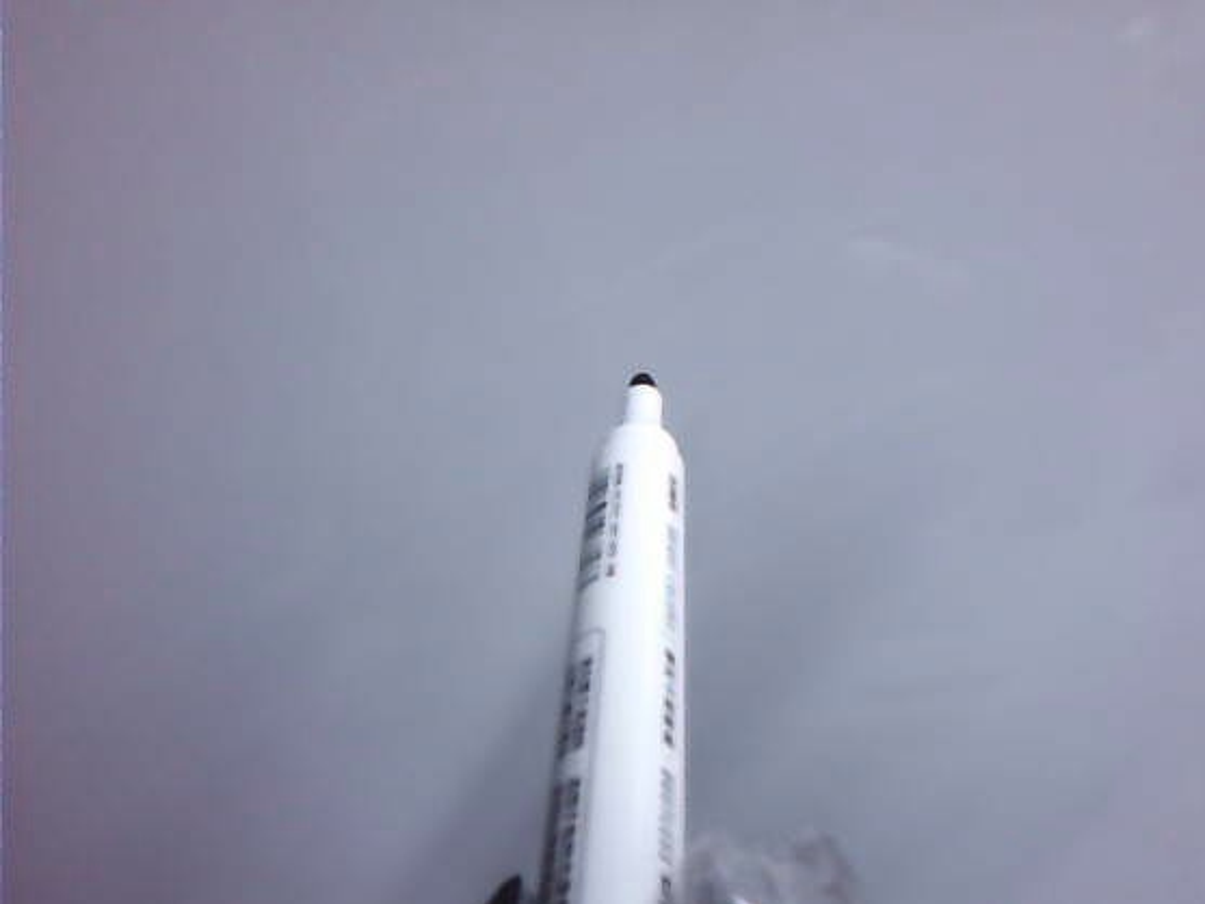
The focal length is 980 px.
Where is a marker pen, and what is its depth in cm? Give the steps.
Pixel: (615, 714)
Edge pixels: (563, 702), (685, 719)
Size in pixels = √((685 - 563)² + (719 - 702)²) = 123 px
True size ≈ 1.3 cm
Distance = focal length × true size / size in pixels = 980 × 1.3 / 123 = 10.4 cm
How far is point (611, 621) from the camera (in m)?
0.109
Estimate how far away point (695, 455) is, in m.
0.260
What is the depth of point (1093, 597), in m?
0.243
